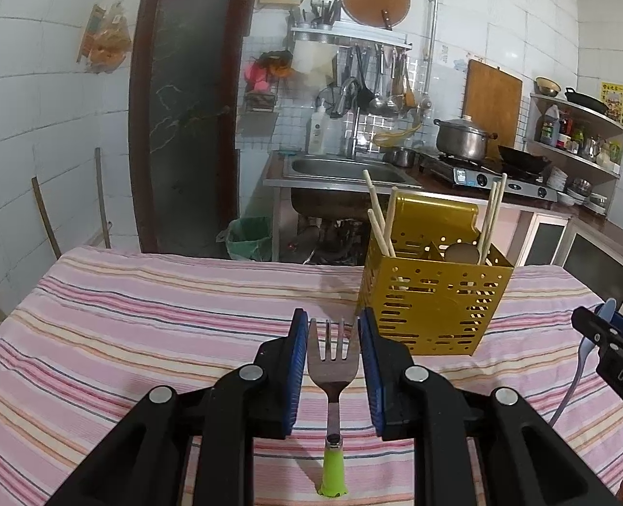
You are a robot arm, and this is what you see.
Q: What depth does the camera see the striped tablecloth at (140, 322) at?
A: 31.2 cm
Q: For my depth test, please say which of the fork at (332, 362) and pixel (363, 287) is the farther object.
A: Pixel (363, 287)
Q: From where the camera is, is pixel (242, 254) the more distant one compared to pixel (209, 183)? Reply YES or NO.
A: NO
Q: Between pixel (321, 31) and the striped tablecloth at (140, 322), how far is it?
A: 136.9 cm
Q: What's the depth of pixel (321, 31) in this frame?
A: 109.1 cm
